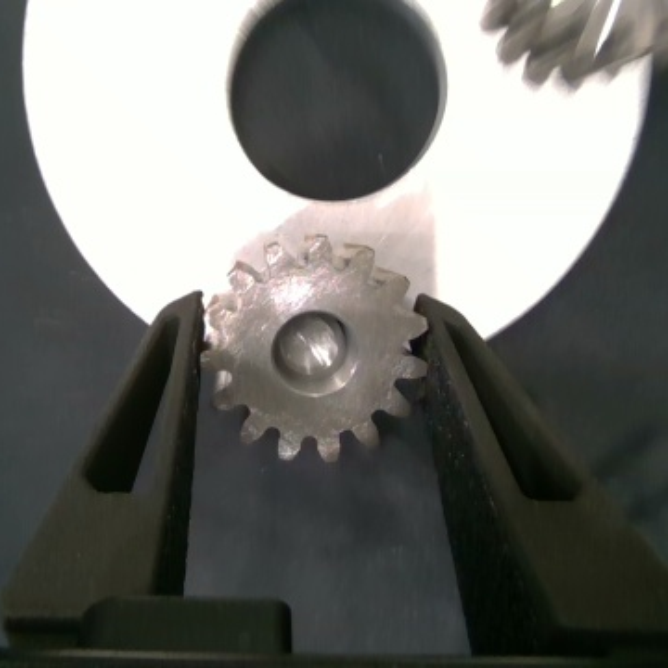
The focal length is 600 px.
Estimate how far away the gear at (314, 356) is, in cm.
11.3
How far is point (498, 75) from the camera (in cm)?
13.5
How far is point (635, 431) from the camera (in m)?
0.160
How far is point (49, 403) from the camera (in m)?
0.160
